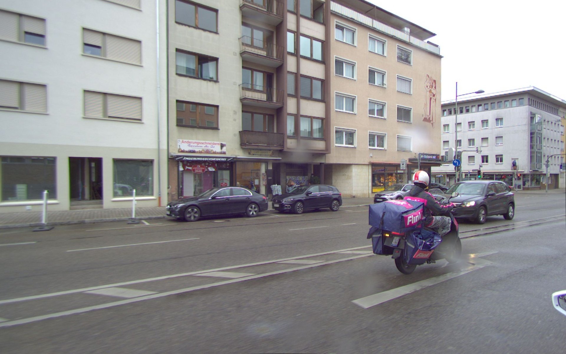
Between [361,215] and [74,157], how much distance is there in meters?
16.8

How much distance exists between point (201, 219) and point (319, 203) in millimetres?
6838

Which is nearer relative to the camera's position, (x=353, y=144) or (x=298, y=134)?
(x=298, y=134)

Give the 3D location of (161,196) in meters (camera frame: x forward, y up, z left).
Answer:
(16.56, -0.94, 7.04)

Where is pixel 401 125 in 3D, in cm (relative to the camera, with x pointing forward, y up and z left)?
(2897, 516, -1165)

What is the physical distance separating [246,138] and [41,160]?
1053cm

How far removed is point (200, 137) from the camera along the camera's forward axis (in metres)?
17.8

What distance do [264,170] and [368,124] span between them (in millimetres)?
11295

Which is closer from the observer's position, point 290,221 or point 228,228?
point 228,228

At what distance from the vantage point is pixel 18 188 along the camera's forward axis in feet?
43.9

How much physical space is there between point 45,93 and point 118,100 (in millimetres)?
3005

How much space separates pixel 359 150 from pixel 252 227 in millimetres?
18227

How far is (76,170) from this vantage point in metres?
15.6

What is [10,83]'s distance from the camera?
1310 centimetres

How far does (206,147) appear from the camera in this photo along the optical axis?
18.0 metres

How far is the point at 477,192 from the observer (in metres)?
11.5

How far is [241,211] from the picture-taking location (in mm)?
14545

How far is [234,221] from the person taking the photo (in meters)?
11.4

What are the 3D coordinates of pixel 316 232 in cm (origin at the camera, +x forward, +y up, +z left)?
(859, -152, -94)

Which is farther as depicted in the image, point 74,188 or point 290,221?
point 74,188

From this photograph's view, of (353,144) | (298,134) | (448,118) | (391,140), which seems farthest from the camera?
(448,118)

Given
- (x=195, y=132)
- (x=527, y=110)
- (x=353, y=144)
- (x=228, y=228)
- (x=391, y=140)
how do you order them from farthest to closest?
1. (x=527, y=110)
2. (x=391, y=140)
3. (x=353, y=144)
4. (x=195, y=132)
5. (x=228, y=228)

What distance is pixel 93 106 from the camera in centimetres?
1481
